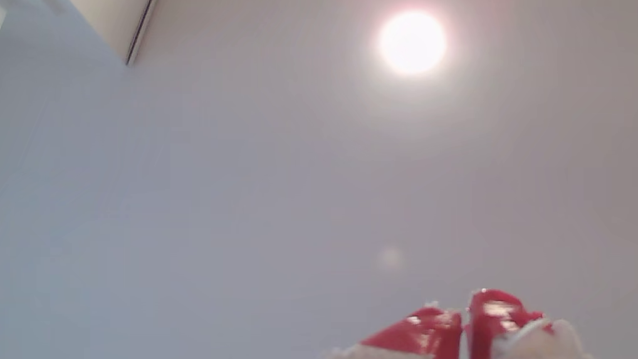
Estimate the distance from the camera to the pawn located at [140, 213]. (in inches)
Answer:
I can't spot any pawn.
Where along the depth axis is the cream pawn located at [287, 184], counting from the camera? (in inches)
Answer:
There isn't a cream pawn in this view.
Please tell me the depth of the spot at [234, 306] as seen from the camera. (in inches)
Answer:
39.3 inches
